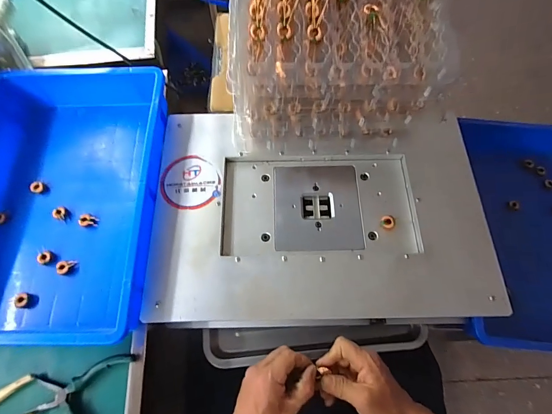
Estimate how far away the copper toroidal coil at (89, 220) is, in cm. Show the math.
Edges: (77, 220), (99, 220)
Actual span ≈ 3.5 cm
Apparent span = 99 - 77 = 22 px
Focal length ≈ 330 px
Distance = focal length * actual span / apparent span = 330 * 3.5 / 22 = 52.5 cm
